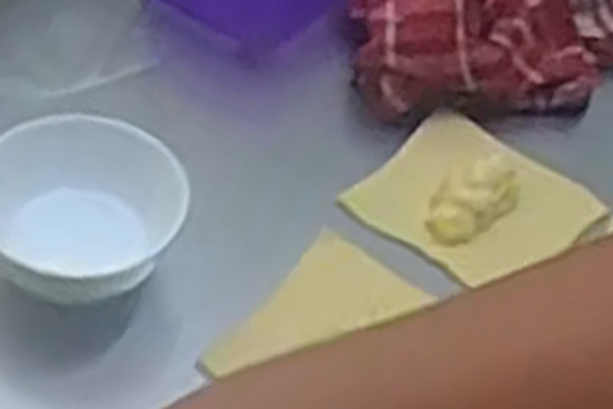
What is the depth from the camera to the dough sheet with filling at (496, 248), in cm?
72.0
